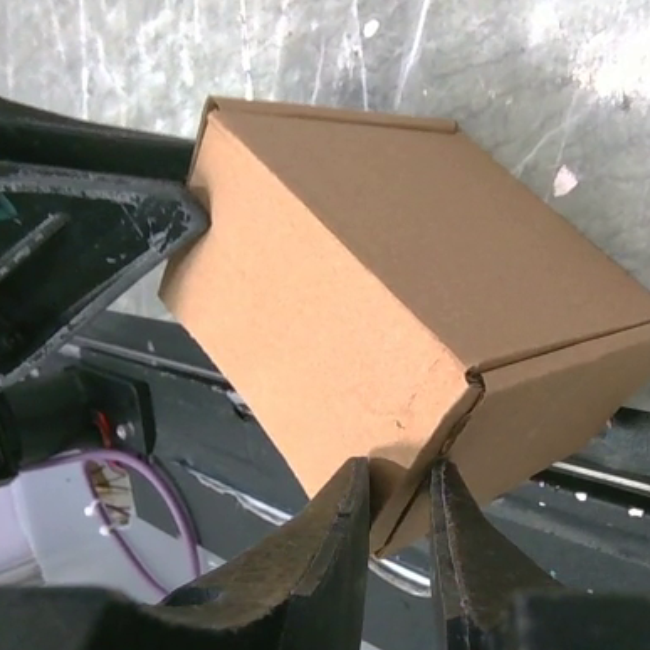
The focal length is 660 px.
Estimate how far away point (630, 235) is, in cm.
20.4
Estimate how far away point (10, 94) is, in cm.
51.5
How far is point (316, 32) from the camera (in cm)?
27.5
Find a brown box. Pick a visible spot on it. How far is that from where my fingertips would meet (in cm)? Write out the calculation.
Where the fingertips would meet: pixel (400, 478), depth ≈ 14.9 cm
Brown box: pixel (402, 311), depth ≈ 13.6 cm
Ahead = object depth - fingertip depth = 13.6 - 14.9 = -1.3 cm
Right of the fingertips ≈ 0.1 cm
Down from the fingertips ≈ -3.6 cm
Total distance = √(ahead² + right² + down²) = √((-1.3)² + 0.1² + (-3.6)²) = 3.8 cm
